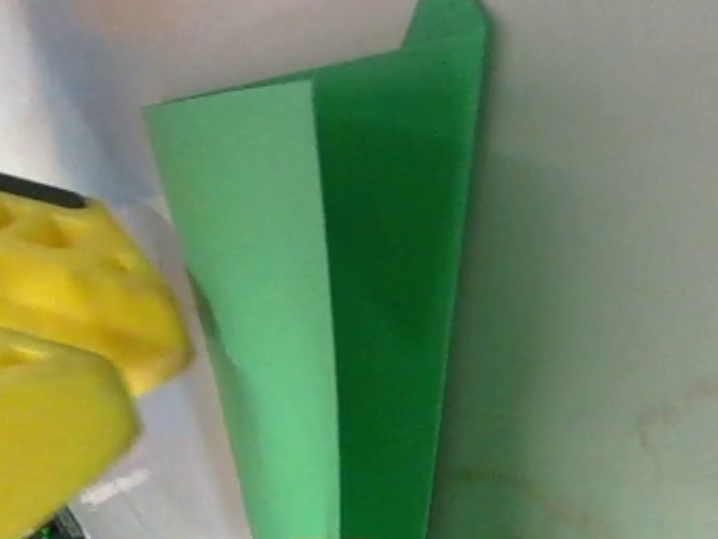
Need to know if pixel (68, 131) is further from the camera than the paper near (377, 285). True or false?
True
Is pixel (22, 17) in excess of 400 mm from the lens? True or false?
False
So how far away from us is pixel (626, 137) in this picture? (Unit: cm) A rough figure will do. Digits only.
7
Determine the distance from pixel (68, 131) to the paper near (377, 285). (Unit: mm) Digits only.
146
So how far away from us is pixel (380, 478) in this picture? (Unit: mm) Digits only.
99
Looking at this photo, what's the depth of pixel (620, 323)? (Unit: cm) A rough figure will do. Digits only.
7
